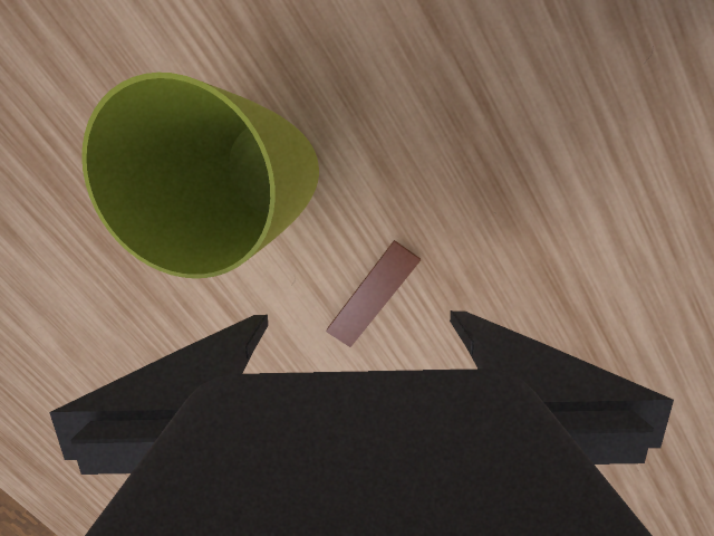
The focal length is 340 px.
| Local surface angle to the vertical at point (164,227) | 0° |
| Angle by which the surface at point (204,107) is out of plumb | 2° |
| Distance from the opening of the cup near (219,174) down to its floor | 0.07 m |
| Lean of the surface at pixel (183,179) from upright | 3° |
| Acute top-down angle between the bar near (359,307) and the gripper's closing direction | 54° |
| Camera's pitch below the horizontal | 70° |
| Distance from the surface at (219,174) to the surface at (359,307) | 0.09 m |
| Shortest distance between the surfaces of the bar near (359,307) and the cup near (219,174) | 0.04 m |
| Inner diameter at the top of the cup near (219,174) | 0.05 m |
